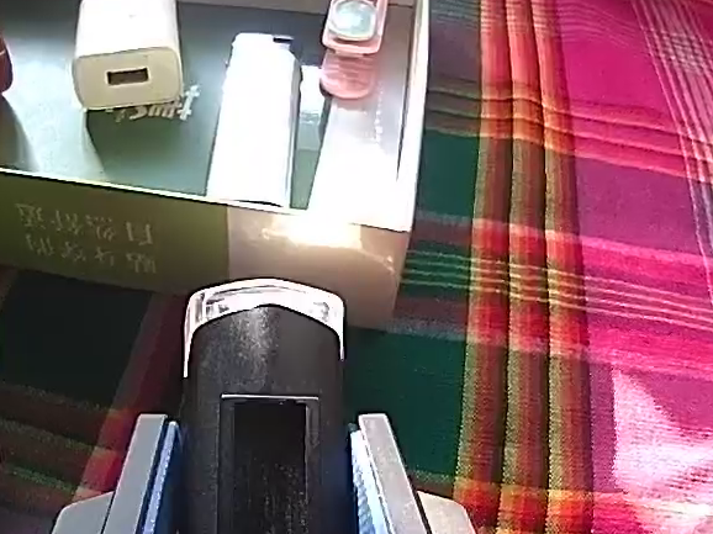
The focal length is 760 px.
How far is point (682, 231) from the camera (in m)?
0.20
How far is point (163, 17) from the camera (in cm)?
23.0
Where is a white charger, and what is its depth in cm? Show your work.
Position in the image: (125, 33)
Opposite edges: (74, 53), (180, 41)
Apparent size = √((180 - 74)² + (53 - 41)²) = 107 px
Physical size ≈ 3.2 cm
Distance from the camera = focal length · physical size / apparent size = 760 · 3.2 / 107 = 22.7 cm
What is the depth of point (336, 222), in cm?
15.3
